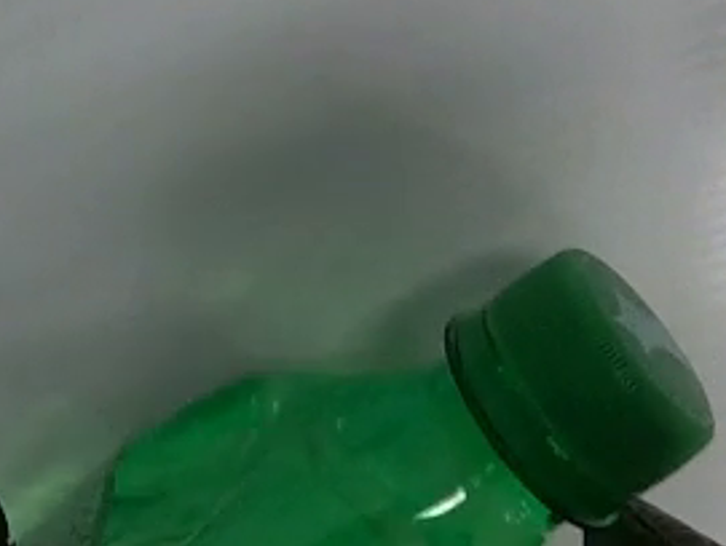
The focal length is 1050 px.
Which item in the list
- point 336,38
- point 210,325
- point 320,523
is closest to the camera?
point 320,523

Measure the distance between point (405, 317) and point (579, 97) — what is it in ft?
0.134

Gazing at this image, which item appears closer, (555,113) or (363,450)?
(363,450)

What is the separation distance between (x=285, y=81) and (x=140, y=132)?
23 mm

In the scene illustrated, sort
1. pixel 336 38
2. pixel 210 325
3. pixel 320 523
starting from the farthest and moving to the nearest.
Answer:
pixel 210 325 > pixel 336 38 > pixel 320 523

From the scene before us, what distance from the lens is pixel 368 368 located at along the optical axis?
16.5 centimetres

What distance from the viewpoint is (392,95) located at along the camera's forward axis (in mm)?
147

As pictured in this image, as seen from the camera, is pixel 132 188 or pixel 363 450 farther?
pixel 132 188

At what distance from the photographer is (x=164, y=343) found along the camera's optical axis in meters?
0.168

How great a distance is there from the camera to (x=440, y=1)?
0.141 meters

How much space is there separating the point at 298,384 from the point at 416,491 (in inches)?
1.06

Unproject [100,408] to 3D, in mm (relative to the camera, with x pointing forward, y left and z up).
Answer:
(174, 44, -23)

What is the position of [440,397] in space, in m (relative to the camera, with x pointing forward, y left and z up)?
(0.125, -0.009, -0.015)

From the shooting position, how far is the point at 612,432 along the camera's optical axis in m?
0.114

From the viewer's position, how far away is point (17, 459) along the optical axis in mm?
181

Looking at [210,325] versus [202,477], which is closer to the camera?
[202,477]

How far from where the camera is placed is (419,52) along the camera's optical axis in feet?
0.473

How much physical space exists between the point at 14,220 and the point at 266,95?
4.6cm

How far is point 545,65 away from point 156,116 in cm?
5.4

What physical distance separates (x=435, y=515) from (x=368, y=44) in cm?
6.4

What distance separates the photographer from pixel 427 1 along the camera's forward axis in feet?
0.464

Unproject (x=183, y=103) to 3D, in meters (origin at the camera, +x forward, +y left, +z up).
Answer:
(0.151, 0.025, 0.024)

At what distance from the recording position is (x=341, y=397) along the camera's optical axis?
0.433 feet
